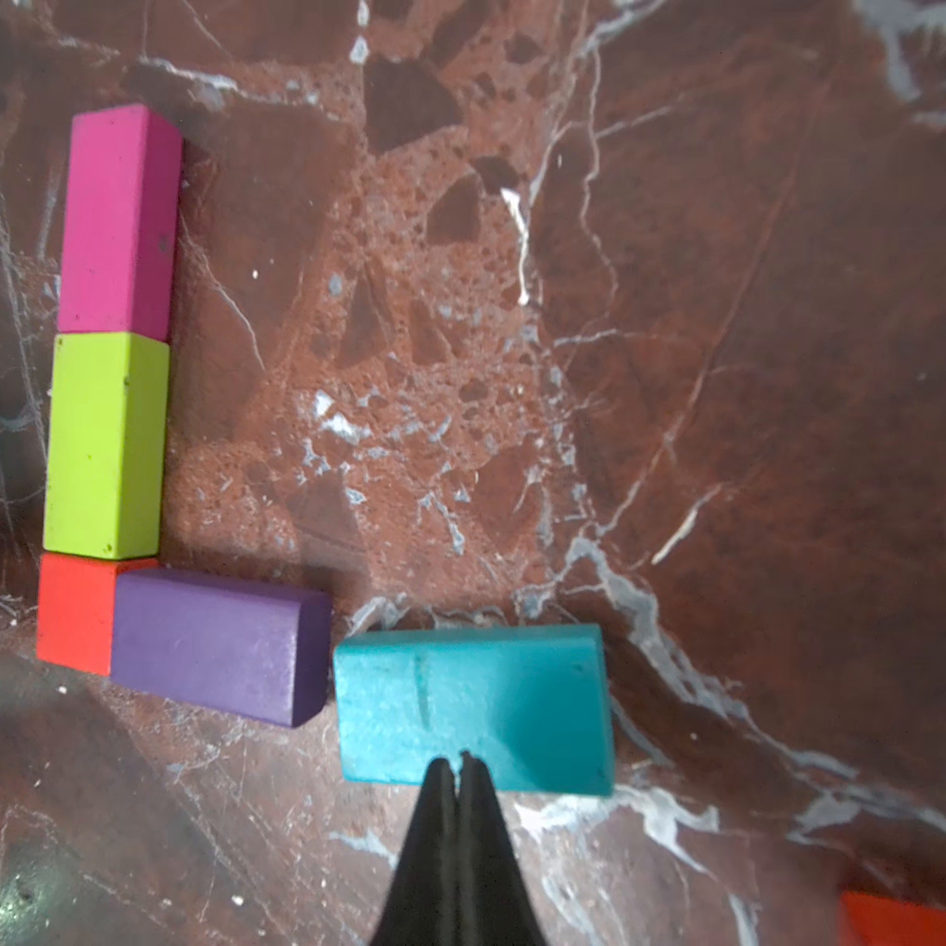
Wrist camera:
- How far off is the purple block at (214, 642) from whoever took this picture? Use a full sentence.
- The picture puts the purple block at (214, 642) at a depth of 13.5cm.
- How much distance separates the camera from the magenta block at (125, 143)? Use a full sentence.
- The z-distance from the camera to the magenta block at (125, 143) is 15.0cm.
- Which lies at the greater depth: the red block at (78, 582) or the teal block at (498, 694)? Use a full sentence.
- Comparing the teal block at (498, 694) and the red block at (78, 582), the more distant object is the red block.
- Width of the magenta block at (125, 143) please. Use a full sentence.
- The true width of the magenta block at (125, 143) is 3.2cm.
